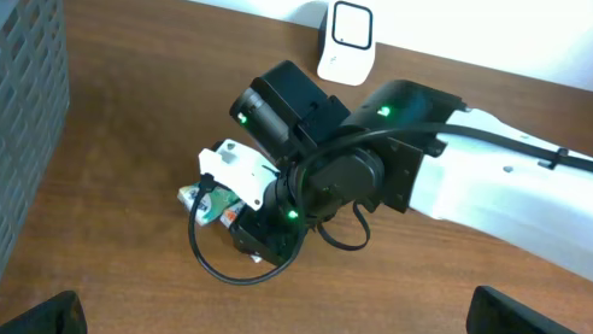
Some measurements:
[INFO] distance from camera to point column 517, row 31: 0.79 metres
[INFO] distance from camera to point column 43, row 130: 0.40 metres
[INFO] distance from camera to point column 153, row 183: 0.50 metres
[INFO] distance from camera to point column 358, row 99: 0.69 metres
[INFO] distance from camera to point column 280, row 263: 0.40 metres
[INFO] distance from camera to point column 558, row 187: 0.22 metres
